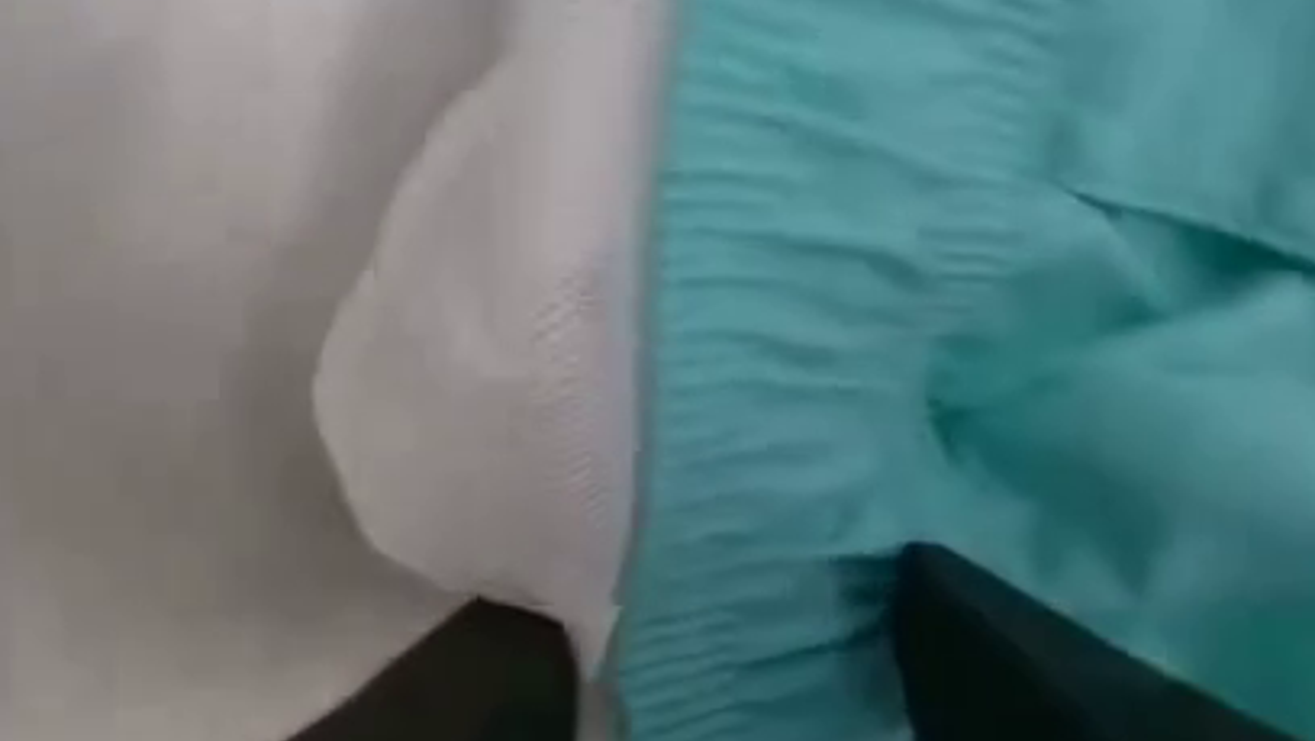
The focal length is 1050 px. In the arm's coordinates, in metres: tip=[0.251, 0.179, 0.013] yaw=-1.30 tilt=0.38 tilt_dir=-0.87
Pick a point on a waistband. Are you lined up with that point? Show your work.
Waistband: at (749, 575)
Where the gripper would land: (736, 596)
Gap right in the picture ≈ -0.003 m
Gap up in the picture ≈ 0.005 m
Picture right, in the arm's axes = (cos(yaw), sin(yaw)) = (cos(-1.30), sin(-1.30)) = (0.267, -0.964)
Picture up, in the arm's axes = (-sin(yaw), cos(yaw)) = (0.964, 0.267)
Move = gap right × picture right + gap up × picture up = -0.003 × (0.267, -0.964) + 0.005 × (0.964, 0.267) = (0.004, 0.004) m
Goal = tip + move = (0.251, 0.179) + (0.004, 0.004) = (0.255, 0.183) m
Distance to move = √(0.004² + 0.004²) = 0.006 m
Lined up (within 0.02 m)? 0.006 < 0.02, so yes
